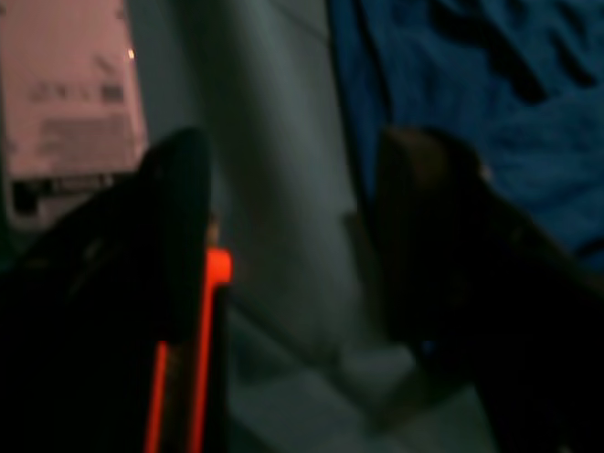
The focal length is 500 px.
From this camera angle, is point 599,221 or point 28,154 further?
point 599,221

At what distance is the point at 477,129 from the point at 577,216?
3.05 inches

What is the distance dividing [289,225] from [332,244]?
22mm

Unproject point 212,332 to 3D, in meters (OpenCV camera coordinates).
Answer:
(-0.033, 0.039, 0.185)

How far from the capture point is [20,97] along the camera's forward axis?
16.8cm

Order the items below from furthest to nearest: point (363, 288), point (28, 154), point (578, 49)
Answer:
point (578, 49) → point (363, 288) → point (28, 154)

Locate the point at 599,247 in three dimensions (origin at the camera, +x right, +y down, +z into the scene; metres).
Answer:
(0.169, 0.012, 0.279)

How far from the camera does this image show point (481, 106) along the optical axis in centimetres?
27.5

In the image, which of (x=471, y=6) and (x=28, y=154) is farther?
(x=471, y=6)

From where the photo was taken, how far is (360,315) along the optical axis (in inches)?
8.64

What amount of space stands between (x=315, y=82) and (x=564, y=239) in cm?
16.1

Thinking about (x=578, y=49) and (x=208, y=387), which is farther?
(x=578, y=49)

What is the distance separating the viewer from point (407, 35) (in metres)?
0.265

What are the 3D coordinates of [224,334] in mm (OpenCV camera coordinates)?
(-29, 41, 190)

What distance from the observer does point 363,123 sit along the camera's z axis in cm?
24.1

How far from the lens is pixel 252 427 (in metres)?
0.192

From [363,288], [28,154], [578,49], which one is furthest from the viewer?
[578,49]

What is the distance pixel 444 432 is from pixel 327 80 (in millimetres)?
170

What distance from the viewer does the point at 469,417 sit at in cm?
22.7

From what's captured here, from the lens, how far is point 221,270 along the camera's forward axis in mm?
190

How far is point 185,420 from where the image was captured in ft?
0.553

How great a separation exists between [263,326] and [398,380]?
66 millimetres
